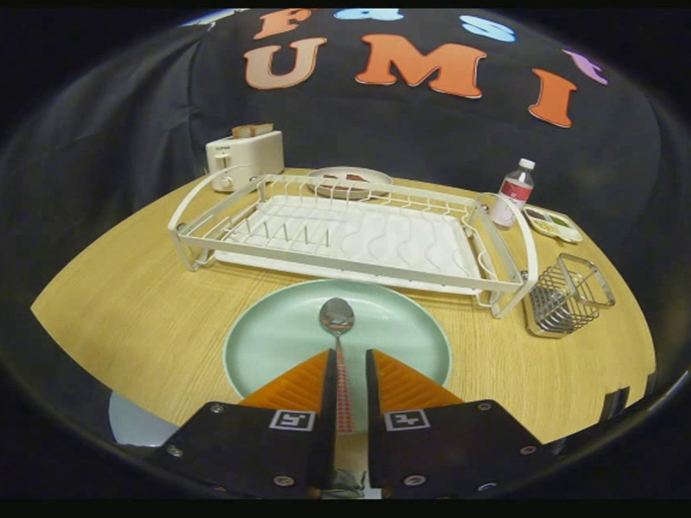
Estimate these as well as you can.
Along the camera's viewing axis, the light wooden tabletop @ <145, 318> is 26.2 cm out.
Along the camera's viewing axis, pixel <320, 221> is 44.6 cm out.
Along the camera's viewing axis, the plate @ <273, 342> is 24.6 cm out.
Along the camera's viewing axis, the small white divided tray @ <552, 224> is 51.2 cm out.
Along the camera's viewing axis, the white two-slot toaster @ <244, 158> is 49.1 cm out.
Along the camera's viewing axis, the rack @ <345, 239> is 41.1 cm out.
